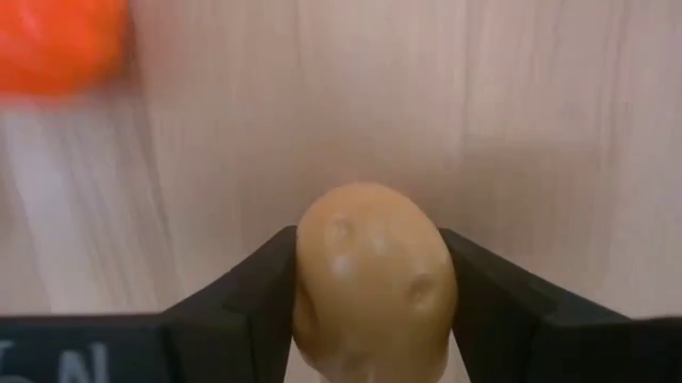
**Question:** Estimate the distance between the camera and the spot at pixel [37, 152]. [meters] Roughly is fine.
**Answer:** 0.12

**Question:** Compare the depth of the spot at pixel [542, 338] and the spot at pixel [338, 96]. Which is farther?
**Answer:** spot at pixel [338, 96]

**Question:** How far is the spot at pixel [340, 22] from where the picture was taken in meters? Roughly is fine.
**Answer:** 0.11

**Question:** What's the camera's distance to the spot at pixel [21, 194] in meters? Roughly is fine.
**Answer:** 0.12

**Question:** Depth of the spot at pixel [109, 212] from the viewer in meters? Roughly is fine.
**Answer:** 0.12

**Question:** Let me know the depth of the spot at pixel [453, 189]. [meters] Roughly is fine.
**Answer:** 0.11

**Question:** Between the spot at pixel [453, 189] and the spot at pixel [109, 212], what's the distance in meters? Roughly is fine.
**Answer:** 0.12

